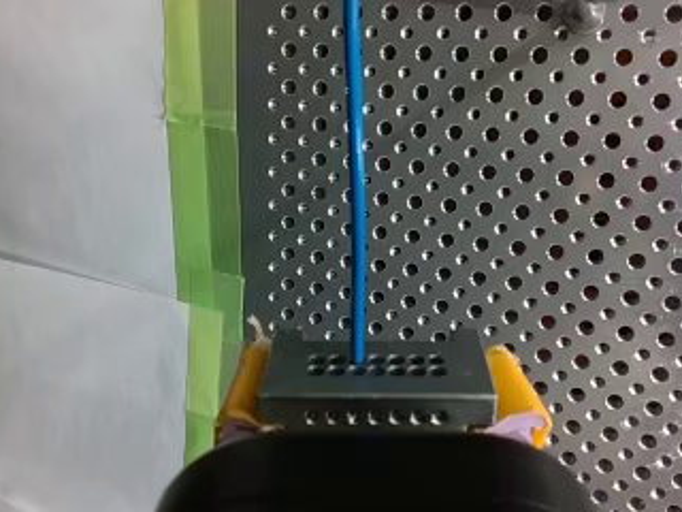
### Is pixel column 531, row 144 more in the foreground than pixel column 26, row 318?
Yes

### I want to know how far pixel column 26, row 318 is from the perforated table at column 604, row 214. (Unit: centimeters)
42.6 cm

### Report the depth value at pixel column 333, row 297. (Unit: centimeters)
39.9 cm

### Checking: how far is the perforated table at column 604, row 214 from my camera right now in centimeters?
33.6 cm

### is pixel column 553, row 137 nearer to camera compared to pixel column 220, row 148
Yes

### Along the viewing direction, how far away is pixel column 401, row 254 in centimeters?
37.7 cm

